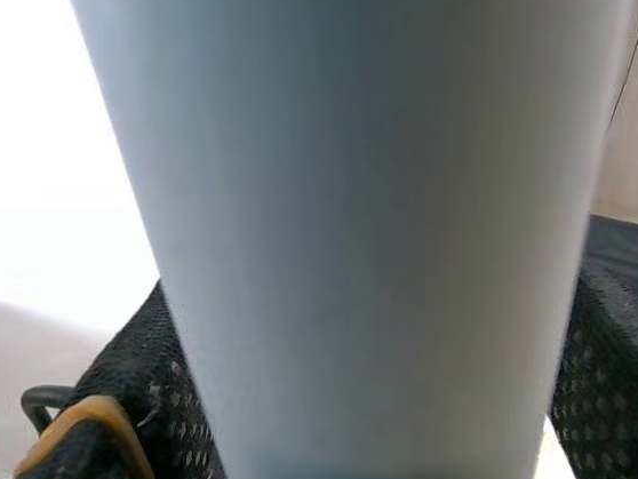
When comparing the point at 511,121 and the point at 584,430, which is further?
the point at 584,430

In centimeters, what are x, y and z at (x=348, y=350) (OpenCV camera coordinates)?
(0.3, 1.3, 5.2)

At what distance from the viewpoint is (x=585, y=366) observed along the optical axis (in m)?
0.065

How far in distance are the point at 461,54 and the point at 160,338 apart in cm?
5.2

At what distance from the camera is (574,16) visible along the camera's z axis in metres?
0.040

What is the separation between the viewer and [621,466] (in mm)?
59

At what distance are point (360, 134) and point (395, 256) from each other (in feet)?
0.042

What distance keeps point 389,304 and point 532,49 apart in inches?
1.09

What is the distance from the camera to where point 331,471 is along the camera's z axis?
5.9 centimetres

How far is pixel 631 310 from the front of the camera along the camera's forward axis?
63 mm

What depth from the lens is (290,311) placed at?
0.051 meters

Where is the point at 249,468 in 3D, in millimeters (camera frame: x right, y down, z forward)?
(-9, 30, 61)

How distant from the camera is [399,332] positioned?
5.0 centimetres

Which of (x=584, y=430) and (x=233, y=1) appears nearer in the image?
(x=233, y=1)

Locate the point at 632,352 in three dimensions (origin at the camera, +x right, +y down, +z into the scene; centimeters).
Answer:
(4.0, 1.5, 5.8)

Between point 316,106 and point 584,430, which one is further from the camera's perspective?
point 584,430

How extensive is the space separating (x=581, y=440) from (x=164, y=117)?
70mm

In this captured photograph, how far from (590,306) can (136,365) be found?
64mm

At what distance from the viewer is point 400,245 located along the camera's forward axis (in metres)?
0.046

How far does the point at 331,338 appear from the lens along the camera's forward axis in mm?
52
